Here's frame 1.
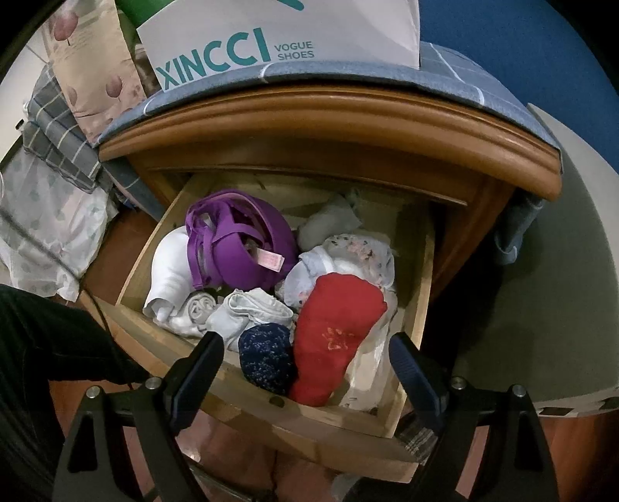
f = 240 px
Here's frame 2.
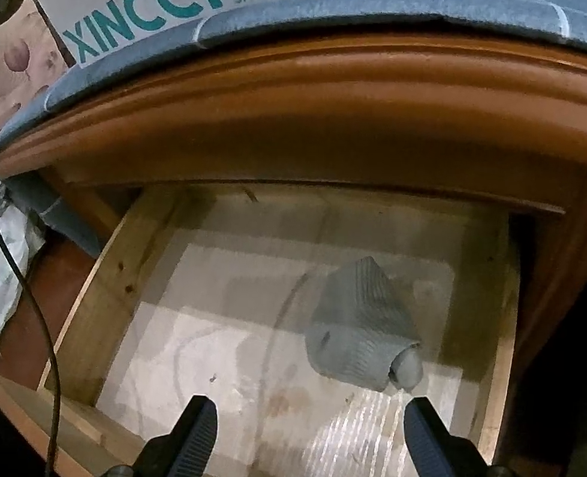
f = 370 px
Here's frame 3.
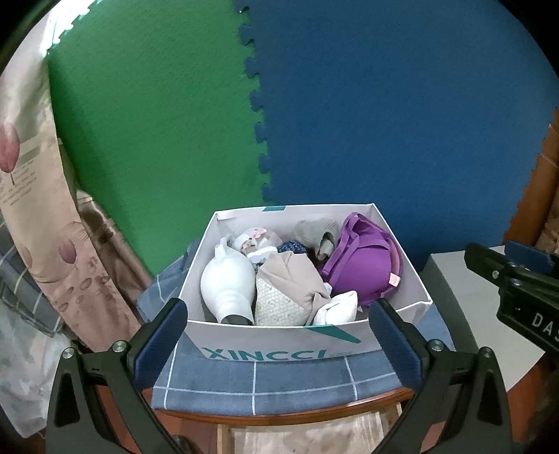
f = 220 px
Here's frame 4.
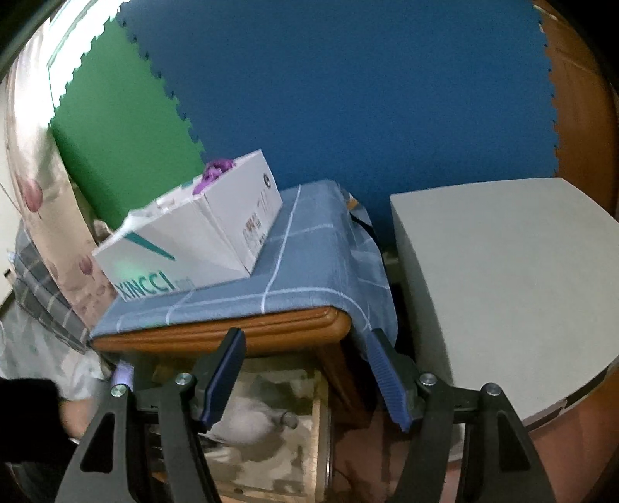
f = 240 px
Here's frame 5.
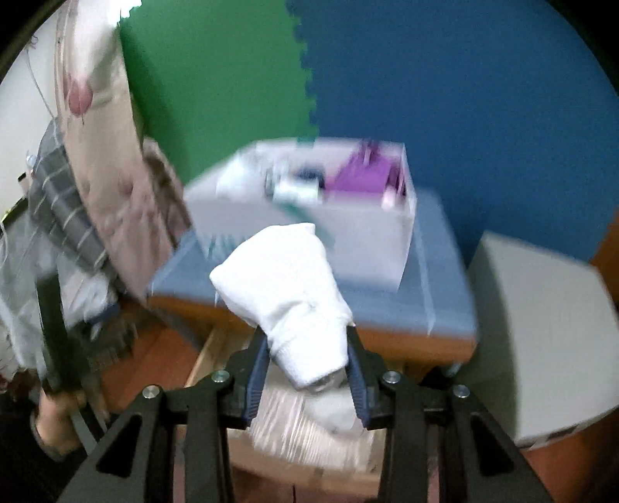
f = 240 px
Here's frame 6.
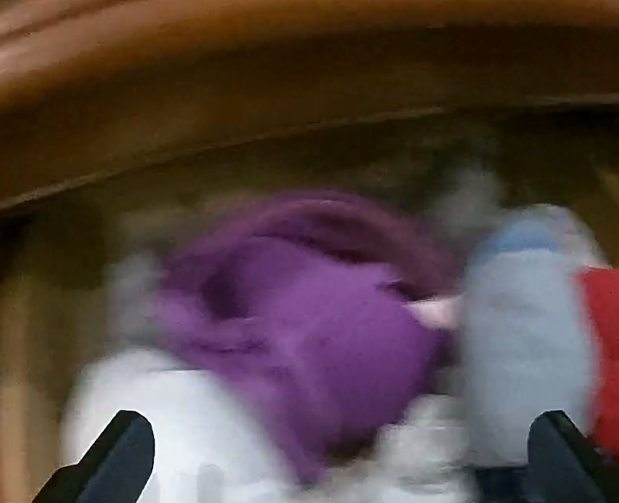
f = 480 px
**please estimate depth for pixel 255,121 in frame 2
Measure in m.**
Looks like 0.127m.

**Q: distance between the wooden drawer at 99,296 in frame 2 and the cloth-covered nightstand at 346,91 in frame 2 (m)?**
Around 0.319m, point to point.

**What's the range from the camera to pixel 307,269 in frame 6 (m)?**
That's 0.182m.

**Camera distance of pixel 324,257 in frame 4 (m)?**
About 0.255m from the camera.

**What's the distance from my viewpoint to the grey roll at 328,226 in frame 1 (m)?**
0.245m from the camera.

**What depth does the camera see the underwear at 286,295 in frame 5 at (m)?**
Looks like 0.106m.

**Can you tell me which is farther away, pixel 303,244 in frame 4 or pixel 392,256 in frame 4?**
The more distant is pixel 392,256 in frame 4.

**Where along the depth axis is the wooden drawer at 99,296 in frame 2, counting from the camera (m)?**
I'd say 0.327m.

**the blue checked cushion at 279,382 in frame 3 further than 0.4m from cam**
No

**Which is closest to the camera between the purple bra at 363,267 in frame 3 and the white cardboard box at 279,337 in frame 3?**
The closer one is the white cardboard box.

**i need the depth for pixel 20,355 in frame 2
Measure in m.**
I'd say 0.789m.

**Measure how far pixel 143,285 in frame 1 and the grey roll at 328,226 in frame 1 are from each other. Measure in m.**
They're about 0.273m apart.

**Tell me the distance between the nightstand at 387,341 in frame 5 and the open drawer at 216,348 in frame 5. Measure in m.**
Estimated: 0.345m.

